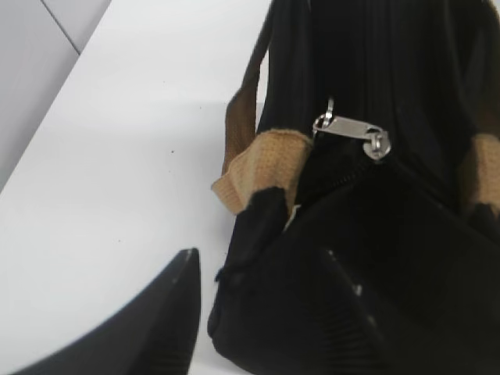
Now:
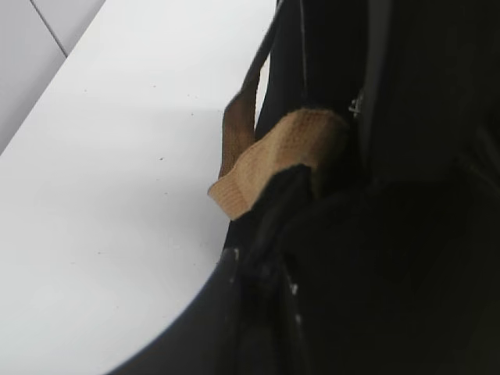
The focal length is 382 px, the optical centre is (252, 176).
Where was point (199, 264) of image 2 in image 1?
[211, 250]
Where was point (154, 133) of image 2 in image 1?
[165, 126]
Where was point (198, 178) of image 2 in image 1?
[208, 169]
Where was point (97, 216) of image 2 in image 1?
[115, 207]
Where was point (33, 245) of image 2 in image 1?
[58, 236]
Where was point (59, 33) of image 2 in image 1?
[71, 32]
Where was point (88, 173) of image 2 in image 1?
[105, 167]
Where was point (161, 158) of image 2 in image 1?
[172, 151]
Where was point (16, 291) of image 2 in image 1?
[44, 278]
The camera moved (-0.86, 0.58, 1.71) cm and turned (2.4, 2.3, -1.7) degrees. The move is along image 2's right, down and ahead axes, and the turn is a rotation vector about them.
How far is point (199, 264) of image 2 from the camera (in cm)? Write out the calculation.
In image 1: (211, 250)
Lens distortion: small
Corrected for the turn = (211, 250) rotated by (-2.4, -2.3, 1.7) degrees = (193, 266)
Disparity in x = 193 - 199 = -6 px, too small to triangulate
Depth ~ 33.5 cm
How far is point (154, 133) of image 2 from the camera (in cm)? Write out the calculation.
In image 1: (165, 126)
Lens distortion: small
Corrected for the turn = (165, 126) rotated by (-2.4, -2.3, 1.7) degrees = (150, 139)
Disparity in y = 139 - 133 = 6 px, too small to triangulate
Depth ~ 42.1 cm
